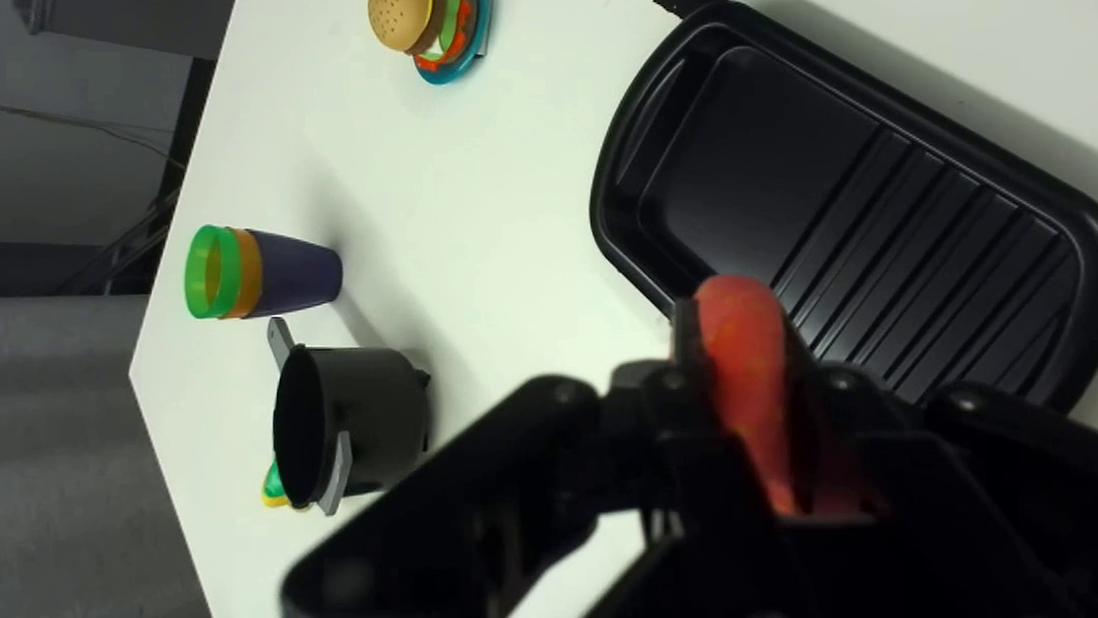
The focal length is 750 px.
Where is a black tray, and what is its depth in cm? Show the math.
Position in the image: (784, 177)
Opposite edges: (618, 110), (1092, 374)
Apparent span = √((1092 - 618)² + (374 - 110)²) = 543 px
Physical span ≈ 26.1 cm
Depth = focal length × physical span / apparent span = 750 × 26.1 / 543 = 36.0 cm
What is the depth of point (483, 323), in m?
0.564
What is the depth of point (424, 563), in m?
0.087
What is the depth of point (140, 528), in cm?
141.6
